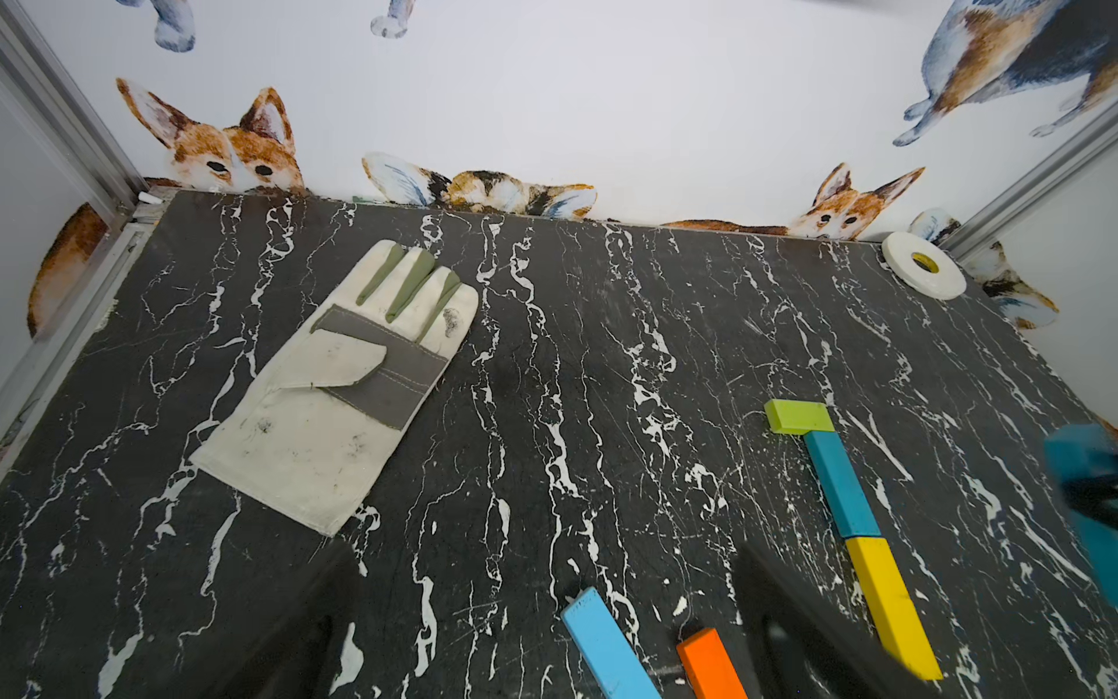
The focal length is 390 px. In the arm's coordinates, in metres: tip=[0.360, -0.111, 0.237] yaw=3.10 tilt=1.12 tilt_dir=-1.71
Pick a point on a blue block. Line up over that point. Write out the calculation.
Blue block: at (600, 639)
Where the gripper would land: (483, 618)
Error right in the picture ≈ 0.078 m
Error up in the picture ≈ -0.012 m
Picture right, in the arm's axes = (cos(yaw), sin(yaw)) = (cos(3.10), sin(3.10)) = (-0.999, 0.042)
Picture up, in the arm's axes = (-sin(yaw), cos(yaw)) = (-0.042, -0.999)
Move = error right × picture right + error up × picture up = 0.078 × (-0.999, 0.042) + (-0.012) × (-0.042, -0.999) = (-0.077, 0.015) m
Goal = tip + move = (0.360, -0.111) + (-0.077, 0.015) = (0.283, -0.096) m
Length of the move = √((-0.077)² + 0.015²) = 0.078 m
Lined up before moving (within 0.02 m)? 0.078 ≥ 0.02, so no
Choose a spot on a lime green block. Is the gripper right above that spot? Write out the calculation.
Lime green block: at (793, 416)
Where the gripper would land: (483, 618)
Error right in the picture ≈ 0.294 m
Error up in the picture ≈ 0.159 m
Picture right, in the arm's axes = (cos(yaw), sin(yaw)) = (cos(3.10), sin(3.10)) = (-0.999, 0.042)
Picture up, in the arm's axes = (-sin(yaw), cos(yaw)) = (-0.042, -0.999)
Move = error right × picture right + error up × picture up = 0.294 × (-0.999, 0.042) + 0.159 × (-0.042, -0.999) = (-0.300, -0.146) m
Goal = tip + move = (0.360, -0.111) + (-0.300, -0.146) = (0.060, -0.257) m
Length of the move = √((-0.300)² + (-0.146)²) = 0.334 m
Lined up (within 0.02 m)? 0.334 ≥ 0.02, so no
